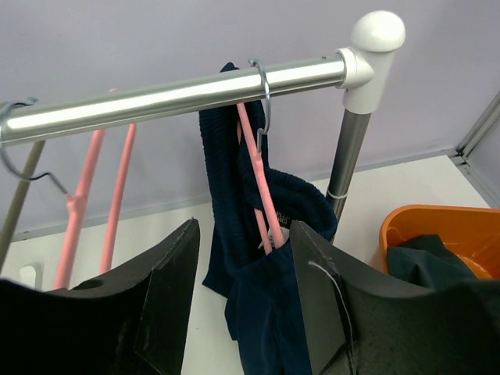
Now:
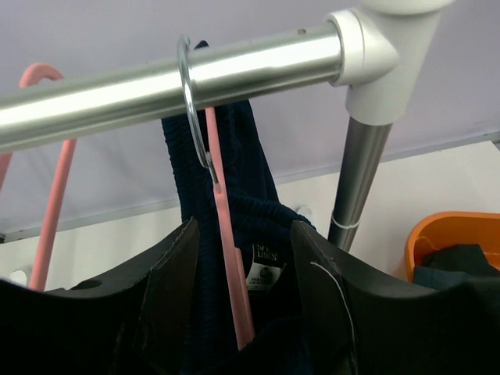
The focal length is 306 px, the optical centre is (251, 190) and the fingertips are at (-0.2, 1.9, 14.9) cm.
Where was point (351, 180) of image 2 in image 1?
[343, 159]
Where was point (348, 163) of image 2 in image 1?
[342, 146]
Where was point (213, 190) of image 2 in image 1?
[251, 160]
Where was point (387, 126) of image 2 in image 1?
[368, 116]
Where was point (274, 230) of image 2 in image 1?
[288, 196]
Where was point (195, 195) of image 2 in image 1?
[221, 178]
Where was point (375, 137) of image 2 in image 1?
[360, 125]
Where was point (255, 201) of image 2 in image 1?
[276, 174]
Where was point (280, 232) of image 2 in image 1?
[292, 197]
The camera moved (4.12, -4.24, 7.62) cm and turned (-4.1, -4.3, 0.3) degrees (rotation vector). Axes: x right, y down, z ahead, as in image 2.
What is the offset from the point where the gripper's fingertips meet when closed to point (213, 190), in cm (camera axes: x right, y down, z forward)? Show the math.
Match in image 1: (251, 160)
Lens distortion: small
Corrected for the turn = (251, 160) rotated by (4.1, 4.3, -0.3) degrees = (274, 138)
Disparity in x = 274 − 213 = 61 px
Pixels from centre = 274 − 251 = 23 px
Depth = (focal length × move right − pixels from centre × move ahead) ÷ disparity = (306 × 4.12 − 23 × 7.62) ÷ 61 = (1260.72 − 175.26) ÷ 61 = 1085.46 ÷ 61 = 17.8 cm
Right of the camera = (x − centre x) × depth ÷ focal length = (213 − 251) × 17.8 ÷ 306 = -2.2 cm
Down from the camera = (y − centre y) × depth ÷ focal length = (190 − 190) × 17.8 ÷ 306 = 0.0 cm
From the fingertips = (right, down, depth) − fingertips = (-2.2, 0.0, 17.8) − (-0.2, 1.9, 14.9) = (-2.0, -1.9, 2.9) cm
Is that point where the fingertips would close? no
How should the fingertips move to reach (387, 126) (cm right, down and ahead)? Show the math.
Match in image 1: (368, 116)
Lens distortion: small
Corrected for the turn = (368, 116) rotated by (4.1, 4.3, -0.3) degrees = (397, 89)
Disparity in y = 89 − 126 = -37 px
Pixels from centre = 89 − 190 = -101 px
Depth = (focal length × move down − pixels from centre × move ahead) ÷ disparity = (306 × (-4.24) − (-101) × 7.62) ÷ (-37) = (-1297.44 − (-769.62)) ÷ (-37) = -527.82 ÷ (-37) = 14.3 cm
Right of the camera = (x − centre x) × depth ÷ focal length = (387 − 251) × 14.3 ÷ 306 = 6.4 cm
Down from the camera = (y − centre y) × depth ÷ focal length = (126 − 190) × 14.3 ÷ 306 = -3.0 cm
From the fingertips = (right, down, depth) − fingertips = (6.4, -3.0, 14.3) − (-0.2, 1.9, 14.9) = (6.6, -4.9, -0.6) cm
Is that point where the fingertips would close? no
